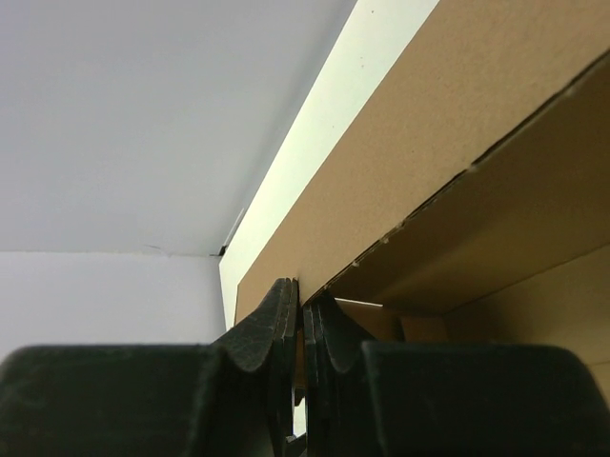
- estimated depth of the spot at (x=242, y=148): 71.3 cm.
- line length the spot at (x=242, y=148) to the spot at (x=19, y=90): 34.4 cm.
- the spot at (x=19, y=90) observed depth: 51.5 cm.
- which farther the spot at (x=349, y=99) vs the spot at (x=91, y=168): The spot at (x=91, y=168).
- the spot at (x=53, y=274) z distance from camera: 82.6 cm.
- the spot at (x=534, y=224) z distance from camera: 16.6 cm.
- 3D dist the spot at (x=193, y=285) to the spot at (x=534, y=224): 89.2 cm.
